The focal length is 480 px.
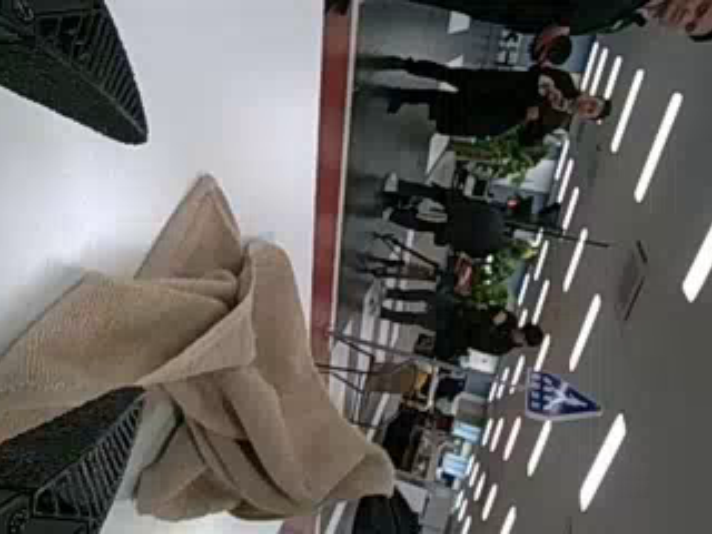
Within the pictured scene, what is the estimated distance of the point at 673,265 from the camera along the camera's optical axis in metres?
4.479

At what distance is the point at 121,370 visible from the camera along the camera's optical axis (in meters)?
0.304

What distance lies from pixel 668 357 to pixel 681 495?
1.137 metres

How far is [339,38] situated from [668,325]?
12.147 feet

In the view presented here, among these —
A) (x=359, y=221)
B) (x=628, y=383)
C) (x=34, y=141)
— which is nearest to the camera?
(x=34, y=141)

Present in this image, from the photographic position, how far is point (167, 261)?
0.361m

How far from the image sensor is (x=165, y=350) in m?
0.328

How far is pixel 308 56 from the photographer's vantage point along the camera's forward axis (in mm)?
515

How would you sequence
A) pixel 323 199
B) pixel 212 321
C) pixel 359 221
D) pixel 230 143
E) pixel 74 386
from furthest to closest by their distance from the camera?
pixel 359 221 → pixel 323 199 → pixel 230 143 → pixel 212 321 → pixel 74 386

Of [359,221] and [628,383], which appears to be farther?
[628,383]

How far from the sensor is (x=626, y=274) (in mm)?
5703

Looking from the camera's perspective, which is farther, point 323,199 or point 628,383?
point 628,383

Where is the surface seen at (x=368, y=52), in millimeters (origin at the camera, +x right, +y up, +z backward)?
(81, 1468, -3282)

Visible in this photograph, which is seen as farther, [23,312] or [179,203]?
[179,203]

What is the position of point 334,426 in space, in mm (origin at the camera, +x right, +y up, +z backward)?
(-20, -145, -440)

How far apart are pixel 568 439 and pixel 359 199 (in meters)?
4.311

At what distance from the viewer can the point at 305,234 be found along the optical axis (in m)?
0.631

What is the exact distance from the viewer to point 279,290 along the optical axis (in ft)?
1.608

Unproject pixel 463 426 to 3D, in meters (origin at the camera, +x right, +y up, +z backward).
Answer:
(2.075, -3.074, -9.381)

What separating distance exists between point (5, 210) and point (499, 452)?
10.043 metres

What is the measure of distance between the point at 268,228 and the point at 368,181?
11.708 feet

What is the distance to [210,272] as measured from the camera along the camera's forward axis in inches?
15.97

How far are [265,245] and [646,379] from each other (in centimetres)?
492.4
